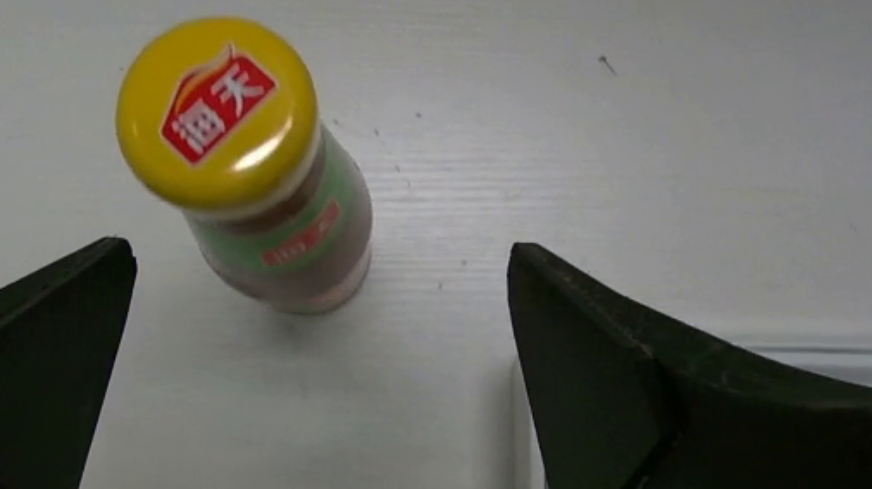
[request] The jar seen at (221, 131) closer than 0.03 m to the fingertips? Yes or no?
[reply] No
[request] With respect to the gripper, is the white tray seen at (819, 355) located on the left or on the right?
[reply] right
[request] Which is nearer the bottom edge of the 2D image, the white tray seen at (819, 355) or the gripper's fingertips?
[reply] The white tray seen at (819, 355) is nearer the bottom of the 2D image than the gripper's fingertips.
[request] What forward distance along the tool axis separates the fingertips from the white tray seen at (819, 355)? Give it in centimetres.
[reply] Around 3.2 cm to go.
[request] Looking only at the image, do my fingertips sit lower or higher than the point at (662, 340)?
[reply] In the image, the fingertips appear higher than the point at (662, 340).
